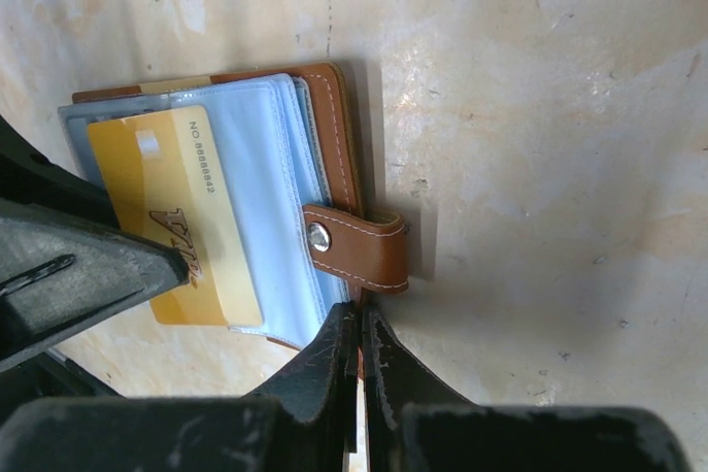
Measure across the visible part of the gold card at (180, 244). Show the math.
Real size ≈ 8.5 cm
Edge pixels: (145, 114), (202, 324)
Size in pixels = √((202 - 145)² + (324 - 114)²) = 218 px
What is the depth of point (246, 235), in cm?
15.5
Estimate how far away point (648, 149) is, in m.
0.09
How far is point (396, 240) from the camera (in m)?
0.12
